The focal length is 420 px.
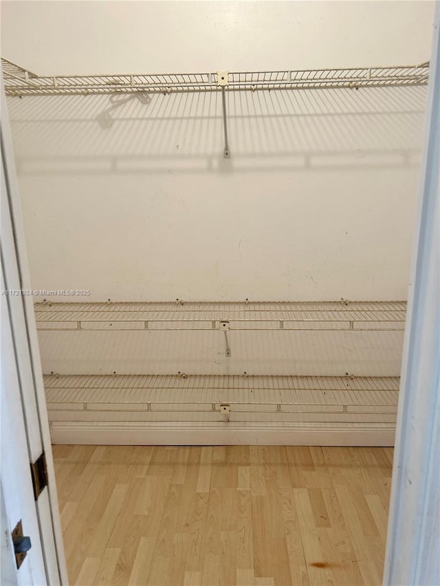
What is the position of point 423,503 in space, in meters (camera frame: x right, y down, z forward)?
(0.35, 0.36, 0.73)

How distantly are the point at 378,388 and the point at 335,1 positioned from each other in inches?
71.0

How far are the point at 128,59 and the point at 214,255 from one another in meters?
0.97

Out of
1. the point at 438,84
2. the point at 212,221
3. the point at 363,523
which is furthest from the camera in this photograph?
the point at 212,221

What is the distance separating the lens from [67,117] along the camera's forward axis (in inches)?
78.9

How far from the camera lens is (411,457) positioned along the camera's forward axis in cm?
75

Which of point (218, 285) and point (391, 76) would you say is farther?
point (218, 285)

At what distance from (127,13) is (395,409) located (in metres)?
2.29

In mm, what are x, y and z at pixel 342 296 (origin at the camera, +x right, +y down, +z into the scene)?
(616, 17, 2129)

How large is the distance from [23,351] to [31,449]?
0.16 meters

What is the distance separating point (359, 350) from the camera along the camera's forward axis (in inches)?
86.2

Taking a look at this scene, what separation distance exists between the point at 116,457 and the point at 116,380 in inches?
15.4

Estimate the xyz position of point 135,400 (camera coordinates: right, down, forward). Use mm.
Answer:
(-457, 577, 2270)

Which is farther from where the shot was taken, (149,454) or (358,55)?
(149,454)

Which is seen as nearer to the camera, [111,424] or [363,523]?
[363,523]

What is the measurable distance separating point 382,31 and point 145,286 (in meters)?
1.59

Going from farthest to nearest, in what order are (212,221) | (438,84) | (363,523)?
(212,221) → (363,523) → (438,84)

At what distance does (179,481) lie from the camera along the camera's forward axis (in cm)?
199

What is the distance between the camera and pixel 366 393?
2225 mm

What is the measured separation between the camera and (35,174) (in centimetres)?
206

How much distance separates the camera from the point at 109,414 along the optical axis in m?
2.31

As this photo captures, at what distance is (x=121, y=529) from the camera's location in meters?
1.73

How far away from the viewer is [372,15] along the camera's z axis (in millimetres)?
1815
